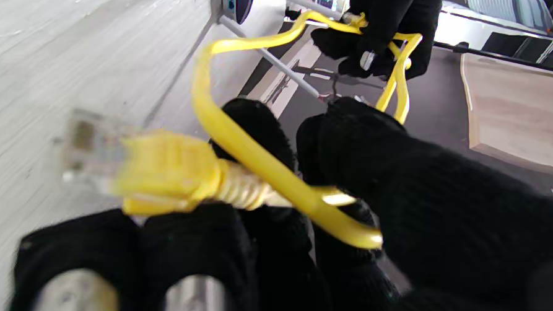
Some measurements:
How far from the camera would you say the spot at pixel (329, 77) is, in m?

0.912 meters.

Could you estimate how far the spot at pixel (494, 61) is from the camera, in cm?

103.1 centimeters.

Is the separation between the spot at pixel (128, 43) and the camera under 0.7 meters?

Yes.

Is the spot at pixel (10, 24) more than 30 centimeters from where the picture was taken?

No.

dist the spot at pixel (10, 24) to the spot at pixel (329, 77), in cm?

76.7 centimeters.

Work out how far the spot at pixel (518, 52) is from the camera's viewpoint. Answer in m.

4.173 meters.

